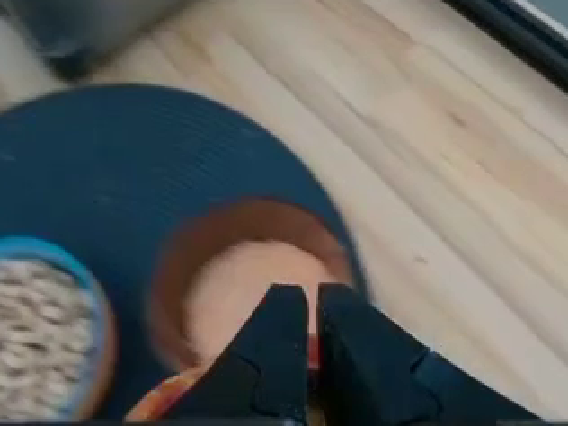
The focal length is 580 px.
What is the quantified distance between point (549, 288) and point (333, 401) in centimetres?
29.4

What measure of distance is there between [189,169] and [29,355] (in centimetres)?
15.7

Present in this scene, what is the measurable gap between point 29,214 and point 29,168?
0.038 m

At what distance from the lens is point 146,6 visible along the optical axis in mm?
431

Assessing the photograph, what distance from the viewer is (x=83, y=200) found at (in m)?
0.401

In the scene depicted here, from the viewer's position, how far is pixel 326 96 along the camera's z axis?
1.356 feet

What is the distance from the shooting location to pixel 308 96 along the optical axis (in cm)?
41.5

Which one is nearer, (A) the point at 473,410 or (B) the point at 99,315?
(A) the point at 473,410

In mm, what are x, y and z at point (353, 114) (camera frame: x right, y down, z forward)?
(48, -69, 405)

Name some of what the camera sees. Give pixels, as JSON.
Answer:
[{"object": "red fruit", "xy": [162, 399]}]

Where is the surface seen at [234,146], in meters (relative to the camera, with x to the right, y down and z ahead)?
(-0.035, -0.046, 0.404)

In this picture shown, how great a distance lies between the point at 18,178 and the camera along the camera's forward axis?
414 mm

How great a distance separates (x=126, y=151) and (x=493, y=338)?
270mm

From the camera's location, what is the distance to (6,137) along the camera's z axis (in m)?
0.430

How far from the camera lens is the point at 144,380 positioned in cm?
34.5

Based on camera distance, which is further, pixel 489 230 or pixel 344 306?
pixel 489 230

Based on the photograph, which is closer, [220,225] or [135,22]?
[220,225]

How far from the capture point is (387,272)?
358 millimetres
